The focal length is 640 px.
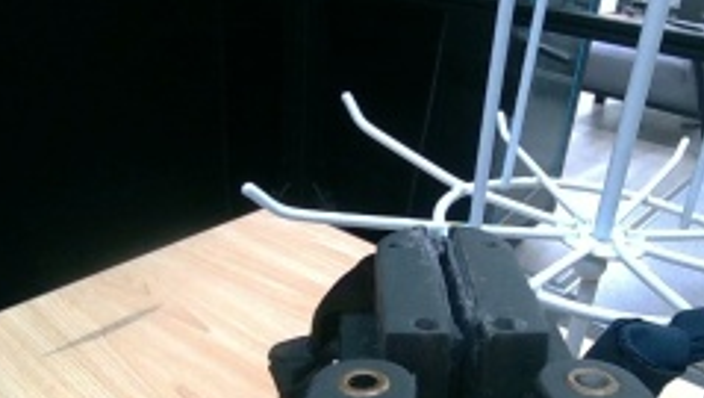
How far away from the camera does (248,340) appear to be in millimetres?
459

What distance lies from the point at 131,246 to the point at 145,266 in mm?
850

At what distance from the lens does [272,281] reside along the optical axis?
0.532 meters

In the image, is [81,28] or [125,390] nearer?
[125,390]

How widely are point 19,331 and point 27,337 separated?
1.2cm

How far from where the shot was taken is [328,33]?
150.6 centimetres

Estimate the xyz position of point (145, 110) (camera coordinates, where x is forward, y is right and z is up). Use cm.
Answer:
(127.8, -39.6, 16.8)

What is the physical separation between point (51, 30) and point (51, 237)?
36.4cm

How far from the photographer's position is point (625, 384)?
0.221ft

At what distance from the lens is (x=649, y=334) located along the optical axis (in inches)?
5.34

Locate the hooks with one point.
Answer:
[354,219]

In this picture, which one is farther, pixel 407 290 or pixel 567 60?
pixel 567 60

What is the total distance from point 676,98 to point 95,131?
98.77 inches

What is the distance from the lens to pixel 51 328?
0.462 metres

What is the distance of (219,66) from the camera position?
1.385m

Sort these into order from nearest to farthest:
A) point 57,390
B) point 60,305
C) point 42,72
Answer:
point 57,390 → point 60,305 → point 42,72

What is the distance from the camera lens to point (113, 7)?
45.90 inches

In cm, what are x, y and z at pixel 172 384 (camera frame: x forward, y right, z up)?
(41.3, -11.6, -12.1)
